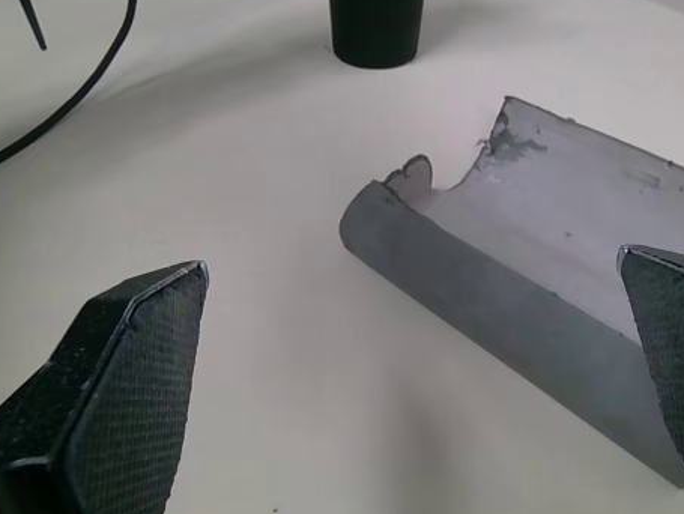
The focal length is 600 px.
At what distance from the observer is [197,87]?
0.371 metres

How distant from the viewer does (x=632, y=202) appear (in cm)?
25.6

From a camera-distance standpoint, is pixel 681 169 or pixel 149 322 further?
pixel 681 169

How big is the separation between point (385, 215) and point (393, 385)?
0.065m

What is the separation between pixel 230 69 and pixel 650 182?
26.5 centimetres

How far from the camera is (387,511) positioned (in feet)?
0.561

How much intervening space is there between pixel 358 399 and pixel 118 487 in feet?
0.461

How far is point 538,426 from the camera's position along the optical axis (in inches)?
7.54

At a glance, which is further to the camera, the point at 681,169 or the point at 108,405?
the point at 681,169

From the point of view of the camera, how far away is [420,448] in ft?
0.612

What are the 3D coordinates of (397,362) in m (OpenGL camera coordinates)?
(0.020, -0.038, -0.213)

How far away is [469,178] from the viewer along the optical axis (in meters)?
0.295

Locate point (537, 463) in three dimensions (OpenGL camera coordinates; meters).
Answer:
(0.060, -0.063, -0.181)

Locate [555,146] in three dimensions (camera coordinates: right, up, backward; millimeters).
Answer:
(100, 52, -275)

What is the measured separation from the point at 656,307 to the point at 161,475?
2.94 inches

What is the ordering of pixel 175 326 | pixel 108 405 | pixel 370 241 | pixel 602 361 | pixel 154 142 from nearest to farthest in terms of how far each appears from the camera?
pixel 108 405 < pixel 175 326 < pixel 602 361 < pixel 370 241 < pixel 154 142

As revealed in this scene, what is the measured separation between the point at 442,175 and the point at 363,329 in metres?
0.112

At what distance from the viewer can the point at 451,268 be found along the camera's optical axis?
0.700ft

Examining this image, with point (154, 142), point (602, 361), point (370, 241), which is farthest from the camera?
point (154, 142)

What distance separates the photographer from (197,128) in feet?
1.099

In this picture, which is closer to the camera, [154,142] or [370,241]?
[370,241]

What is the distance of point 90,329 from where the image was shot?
2.77 inches

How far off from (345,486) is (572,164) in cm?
17.8
